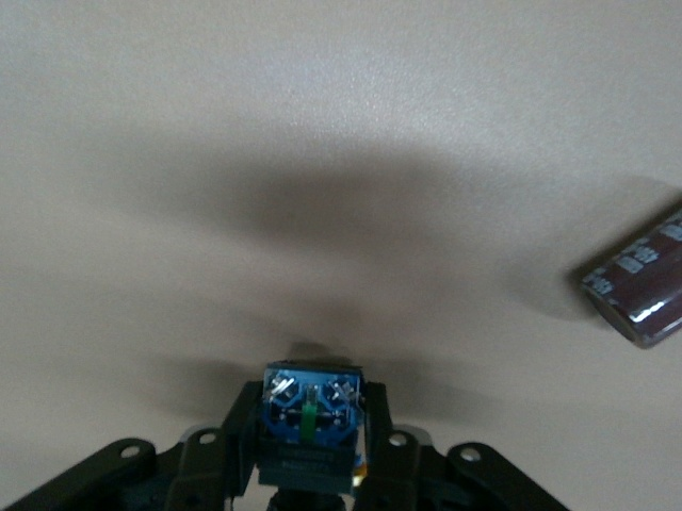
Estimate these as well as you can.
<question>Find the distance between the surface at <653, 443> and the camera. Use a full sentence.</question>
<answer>As far as I can tell, the surface at <653, 443> is 6.6 inches from the camera.</answer>
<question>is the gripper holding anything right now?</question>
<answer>no, it doesn't look like the gripper is holding anything.</answer>
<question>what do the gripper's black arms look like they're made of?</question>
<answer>they look like black plastic, though it could be painted metal.</answer>
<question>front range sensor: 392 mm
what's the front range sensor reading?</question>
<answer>the front range sensor reads 392 mm.</answer>
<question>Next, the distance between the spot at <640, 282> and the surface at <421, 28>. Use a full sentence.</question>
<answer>The straight-line distance between the spot at <640, 282> and the surface at <421, 28> is 4.3 inches.</answer>
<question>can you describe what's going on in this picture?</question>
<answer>a black gripper with a small blue part in the middle reaches in from the bottom over a plain pale surface. a dark reddish-brown cylinder with light markings lies at the right edge, partly out of view. soft shadows fall across the middle of the surface.</answer>
